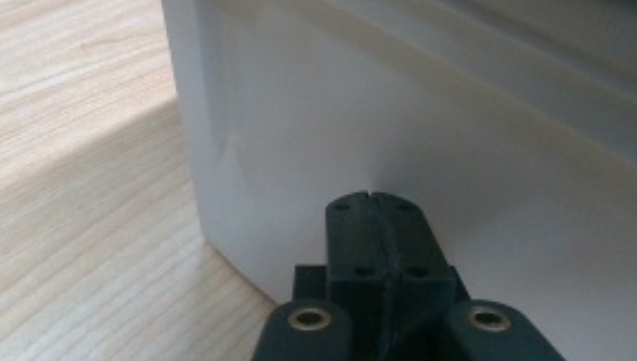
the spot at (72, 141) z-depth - 220 millimeters.
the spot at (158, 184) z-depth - 208 millimeters.
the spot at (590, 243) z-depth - 80 millimeters.
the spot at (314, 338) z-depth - 67 millimeters.
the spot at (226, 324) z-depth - 168 millimeters.
